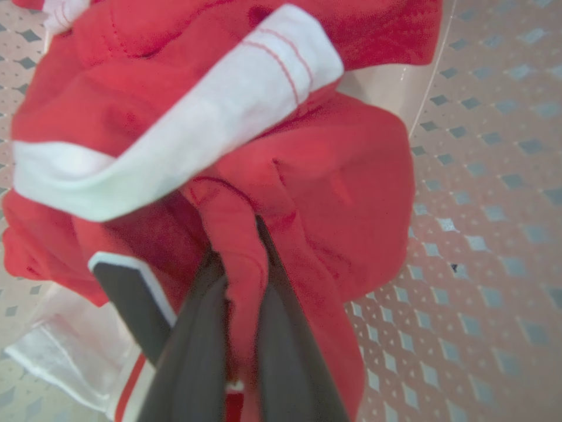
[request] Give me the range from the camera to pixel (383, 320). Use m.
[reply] 0.140 meters
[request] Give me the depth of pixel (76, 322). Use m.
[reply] 0.139 meters
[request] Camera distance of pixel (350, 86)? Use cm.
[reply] 15.0 centimeters
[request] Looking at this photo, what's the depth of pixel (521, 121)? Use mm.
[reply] 95 millimeters
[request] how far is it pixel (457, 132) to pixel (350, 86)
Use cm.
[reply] 5.7 centimeters
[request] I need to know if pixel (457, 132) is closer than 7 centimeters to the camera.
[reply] No
